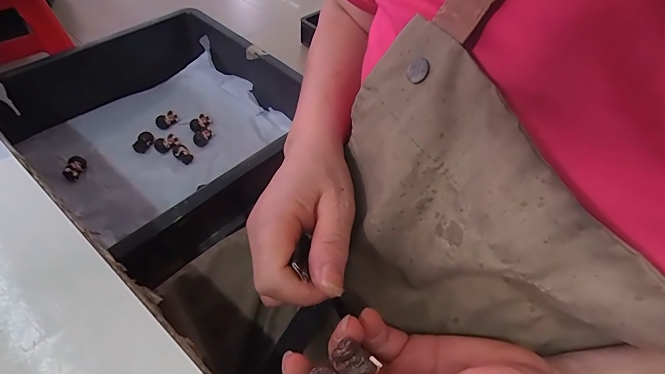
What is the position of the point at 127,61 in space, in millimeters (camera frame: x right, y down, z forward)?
(-364, -223, 650)

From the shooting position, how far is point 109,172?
0.601m

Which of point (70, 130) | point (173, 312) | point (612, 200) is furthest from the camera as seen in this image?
point (70, 130)

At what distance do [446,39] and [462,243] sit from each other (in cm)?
10.0

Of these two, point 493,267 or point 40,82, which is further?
point 40,82

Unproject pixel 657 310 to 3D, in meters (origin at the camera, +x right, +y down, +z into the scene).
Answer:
(0.125, 0.048, 0.142)

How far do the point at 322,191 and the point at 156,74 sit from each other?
0.641m

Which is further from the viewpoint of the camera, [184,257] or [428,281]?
[184,257]

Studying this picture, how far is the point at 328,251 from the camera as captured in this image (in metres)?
0.199

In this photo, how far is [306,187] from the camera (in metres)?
0.219

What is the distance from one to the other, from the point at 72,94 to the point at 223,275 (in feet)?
1.530

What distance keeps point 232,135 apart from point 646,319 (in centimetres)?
62.8

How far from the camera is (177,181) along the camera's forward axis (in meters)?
0.604

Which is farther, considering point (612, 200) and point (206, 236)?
point (206, 236)

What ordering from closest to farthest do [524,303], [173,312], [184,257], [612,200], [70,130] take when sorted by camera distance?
[612,200], [524,303], [173,312], [184,257], [70,130]

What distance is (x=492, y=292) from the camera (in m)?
0.214

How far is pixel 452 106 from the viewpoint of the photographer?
0.178 meters

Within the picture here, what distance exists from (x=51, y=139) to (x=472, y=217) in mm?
720

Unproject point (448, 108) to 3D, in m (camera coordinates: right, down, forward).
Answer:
(0.057, -0.039, 0.179)

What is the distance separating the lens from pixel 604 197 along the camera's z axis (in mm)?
151

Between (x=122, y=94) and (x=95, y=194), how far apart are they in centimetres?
22.8

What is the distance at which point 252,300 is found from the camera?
37.1cm

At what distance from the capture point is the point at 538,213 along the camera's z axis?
15.0 centimetres
